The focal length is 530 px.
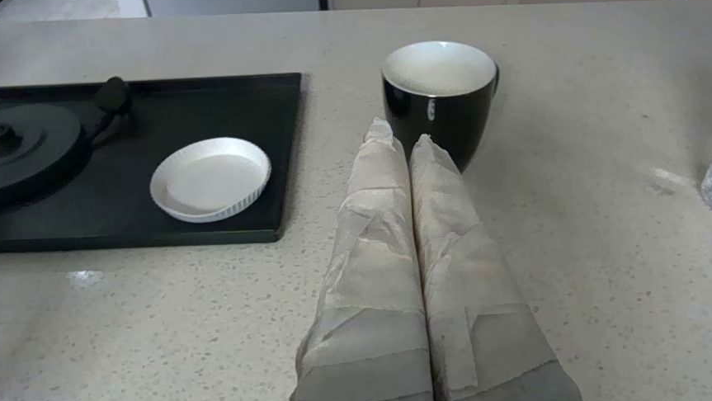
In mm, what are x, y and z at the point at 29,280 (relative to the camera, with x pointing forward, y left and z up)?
(394, 240, -59)

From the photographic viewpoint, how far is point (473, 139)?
0.417 m

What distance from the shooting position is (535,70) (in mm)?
581

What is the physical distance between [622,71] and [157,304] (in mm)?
514

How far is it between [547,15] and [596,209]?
0.362m

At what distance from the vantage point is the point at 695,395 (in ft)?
1.029

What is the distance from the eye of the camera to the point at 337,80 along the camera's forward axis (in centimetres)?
58.9

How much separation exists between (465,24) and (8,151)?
20.78 inches

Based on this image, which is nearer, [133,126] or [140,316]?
[140,316]

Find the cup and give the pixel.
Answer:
(440, 88)

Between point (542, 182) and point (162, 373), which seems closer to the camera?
point (162, 373)

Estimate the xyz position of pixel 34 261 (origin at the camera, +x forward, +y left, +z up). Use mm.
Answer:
(408, 245, -47)

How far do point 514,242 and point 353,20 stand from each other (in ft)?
1.384

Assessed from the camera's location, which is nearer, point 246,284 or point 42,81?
point 246,284

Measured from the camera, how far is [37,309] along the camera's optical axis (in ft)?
1.233

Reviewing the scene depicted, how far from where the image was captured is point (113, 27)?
721mm

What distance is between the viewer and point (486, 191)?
1.460 ft

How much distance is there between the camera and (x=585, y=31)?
2.112 ft
